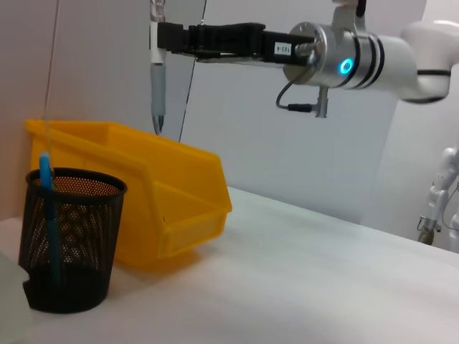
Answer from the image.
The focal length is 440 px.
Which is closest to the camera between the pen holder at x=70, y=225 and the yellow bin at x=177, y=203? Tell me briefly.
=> The pen holder.
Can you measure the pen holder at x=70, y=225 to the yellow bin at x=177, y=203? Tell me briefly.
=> About 219 mm.
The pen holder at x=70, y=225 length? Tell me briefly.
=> Best guess, 129 mm.
